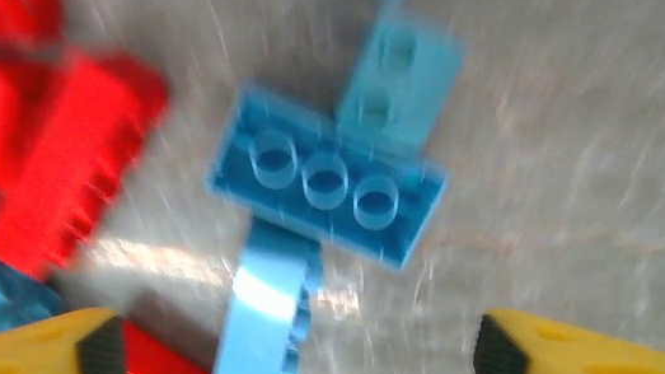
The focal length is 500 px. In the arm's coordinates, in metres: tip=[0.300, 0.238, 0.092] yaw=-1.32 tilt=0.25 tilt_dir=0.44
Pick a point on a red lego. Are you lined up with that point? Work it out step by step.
Red lego: at (102, 110)
Spot straight below the gripper: (308, 227)
Offset right in the picture ≈ -0.054 m
Offset up in the picture ≈ 0.035 m
Picture right, in the arm's axes = (cos(yaw), sin(yaw)) = (cos(-1.32), sin(-1.32)) = (0.248, -0.969)
Picture up, in the arm's axes = (-sin(yaw), cos(yaw)) = (0.969, 0.248)
Move = offset right × picture right + offset up × picture up = -0.054 × (0.248, -0.969) + 0.035 × (0.969, 0.248) = (0.021, 0.061) m
Target = tip + move = (0.300, 0.238) + (0.021, 0.061) = (0.321, 0.299) m
Length of the move = √(0.021² + 0.061²) = 0.065 m
Lined up (within 0.02 m)? 0.065 ≥ 0.02, so no
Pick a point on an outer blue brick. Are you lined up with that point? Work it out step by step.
Outer blue brick: at (280, 271)
Spot straight below the gripper: (308, 227)
Offset right in the picture ≈ -0.007 m
Offset up in the picture ≈ -0.011 m
Picture right, in the arm's axes = (cos(yaw), sin(yaw)) = (cos(-1.32), sin(-1.32)) = (0.248, -0.969)
Picture up, in the arm's axes = (-sin(yaw), cos(yaw)) = (0.969, 0.248)
Move = offset right × picture right + offset up × picture up = -0.007 × (0.248, -0.969) + (-0.011) × (0.969, 0.248) = (-0.012, 0.004) m
Target = tip + move = (0.300, 0.238) + (-0.012, 0.004) = (0.288, 0.242) m
Length of the move = √((-0.012)² + 0.004²) = 0.013 m
Lined up (within 0.02 m)? 0.013 < 0.02, so yes
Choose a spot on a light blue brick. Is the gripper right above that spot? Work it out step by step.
Light blue brick: at (407, 70)
Spot straight below the gripper: (308, 227)
Offset right in the picture ≈ 0.027 m
Offset up in the picture ≈ 0.046 m
Picture right, in the arm's axes = (cos(yaw), sin(yaw)) = (cos(-1.32), sin(-1.32)) = (0.248, -0.969)
Picture up, in the arm's axes = (-sin(yaw), cos(yaw)) = (0.969, 0.248)
Move = offset right × picture right + offset up × picture up = 0.027 × (0.248, -0.969) + 0.046 × (0.969, 0.248) = (0.051, -0.015) m
Target = tip + move = (0.300, 0.238) + (0.051, -0.015) = (0.351, 0.223) m
Length of the move = √(0.051² + (-0.015)²) = 0.053 m
Lined up (within 0.02 m)? 0.053 ≥ 0.02, so no
